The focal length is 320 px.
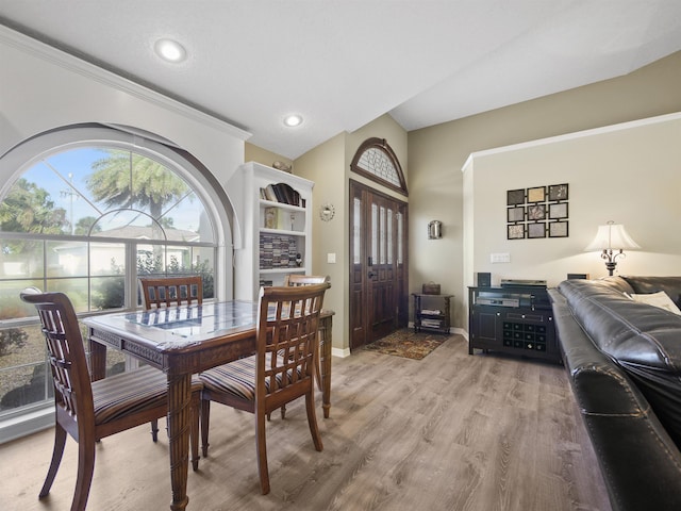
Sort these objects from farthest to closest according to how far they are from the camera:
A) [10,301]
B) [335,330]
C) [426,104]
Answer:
[426,104]
[335,330]
[10,301]

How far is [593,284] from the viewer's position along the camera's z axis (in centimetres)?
191

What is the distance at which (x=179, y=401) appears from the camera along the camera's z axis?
4.39 feet

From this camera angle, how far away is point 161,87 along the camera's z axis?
2.58 metres

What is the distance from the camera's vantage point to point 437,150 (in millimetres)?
5121

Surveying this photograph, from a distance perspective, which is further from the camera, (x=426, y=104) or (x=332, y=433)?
(x=426, y=104)

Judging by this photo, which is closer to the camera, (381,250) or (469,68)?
(469,68)

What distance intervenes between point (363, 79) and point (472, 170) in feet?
6.75

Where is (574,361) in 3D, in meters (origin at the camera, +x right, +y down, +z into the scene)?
(0.66, 0.30, 0.89)

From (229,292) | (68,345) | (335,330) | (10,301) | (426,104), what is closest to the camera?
(68,345)

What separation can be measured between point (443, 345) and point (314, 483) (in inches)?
117

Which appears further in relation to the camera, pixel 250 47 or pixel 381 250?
pixel 381 250

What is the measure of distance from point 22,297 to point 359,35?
2.63m

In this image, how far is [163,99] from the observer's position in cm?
257

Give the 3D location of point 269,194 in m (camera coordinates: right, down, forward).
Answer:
(-0.76, -0.66, 3.42)

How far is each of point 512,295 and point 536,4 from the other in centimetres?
268

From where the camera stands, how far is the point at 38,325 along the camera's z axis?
218cm

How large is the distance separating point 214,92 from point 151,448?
271 cm

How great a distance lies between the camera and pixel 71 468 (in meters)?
1.72

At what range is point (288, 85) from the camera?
9.37 feet

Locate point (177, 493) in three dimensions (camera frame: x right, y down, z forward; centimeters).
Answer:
(-69, 100, 133)

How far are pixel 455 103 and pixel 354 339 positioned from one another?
3549 millimetres

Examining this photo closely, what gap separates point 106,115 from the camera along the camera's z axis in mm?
2266
